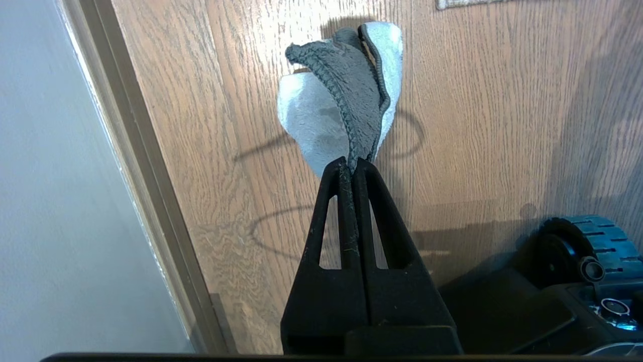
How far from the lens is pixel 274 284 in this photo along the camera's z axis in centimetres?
58.7

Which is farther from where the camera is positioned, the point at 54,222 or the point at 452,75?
the point at 452,75

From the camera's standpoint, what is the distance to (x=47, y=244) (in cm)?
31.0

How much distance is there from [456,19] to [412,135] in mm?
154

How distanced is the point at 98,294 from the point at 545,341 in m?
0.482

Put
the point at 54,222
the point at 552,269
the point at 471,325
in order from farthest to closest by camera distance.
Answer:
1. the point at 552,269
2. the point at 471,325
3. the point at 54,222

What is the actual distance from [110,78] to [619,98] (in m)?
0.657

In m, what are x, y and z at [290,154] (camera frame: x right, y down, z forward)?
(-0.046, -0.048, 0.486)

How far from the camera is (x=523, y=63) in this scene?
0.425 m

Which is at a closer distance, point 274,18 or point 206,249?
point 274,18

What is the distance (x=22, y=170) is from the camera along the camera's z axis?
29.1 cm

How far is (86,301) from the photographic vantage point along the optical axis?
35.3 cm

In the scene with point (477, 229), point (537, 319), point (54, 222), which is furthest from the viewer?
point (477, 229)

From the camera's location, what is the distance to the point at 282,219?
1.745ft

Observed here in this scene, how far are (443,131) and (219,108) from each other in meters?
0.318

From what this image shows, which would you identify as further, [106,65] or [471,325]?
[471,325]

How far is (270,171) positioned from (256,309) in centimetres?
28.3

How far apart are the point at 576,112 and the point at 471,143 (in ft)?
0.472

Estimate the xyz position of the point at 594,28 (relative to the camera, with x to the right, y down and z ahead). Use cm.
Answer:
(34.0, -19.7, 40.6)

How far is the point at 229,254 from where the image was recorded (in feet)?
1.839

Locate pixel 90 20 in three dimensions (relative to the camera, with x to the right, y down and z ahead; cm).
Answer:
(-26.1, -18.8, 36.8)

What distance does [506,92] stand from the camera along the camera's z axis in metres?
0.441

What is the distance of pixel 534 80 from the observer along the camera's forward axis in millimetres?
433
